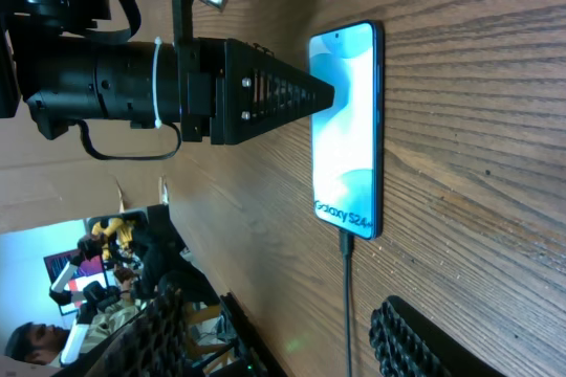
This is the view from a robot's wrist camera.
the phone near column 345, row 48 offset left or right of the fingertips: 4 cm right
gripper line to the phone, vertical (wrist cam): 6 cm up
remaining end effector advance to the phone: 19 cm
